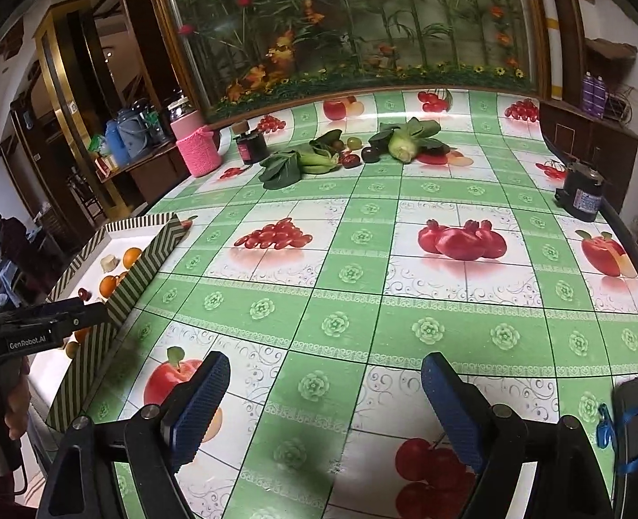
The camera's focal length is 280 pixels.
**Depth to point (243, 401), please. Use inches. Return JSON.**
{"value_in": 6.5}

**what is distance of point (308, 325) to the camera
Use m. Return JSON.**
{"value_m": 0.204}

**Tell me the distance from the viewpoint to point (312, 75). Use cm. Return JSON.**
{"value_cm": 114.0}

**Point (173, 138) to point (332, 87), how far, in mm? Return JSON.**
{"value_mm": 956}

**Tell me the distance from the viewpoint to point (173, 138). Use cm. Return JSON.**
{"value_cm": 136.5}

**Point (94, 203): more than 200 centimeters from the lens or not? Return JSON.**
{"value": true}

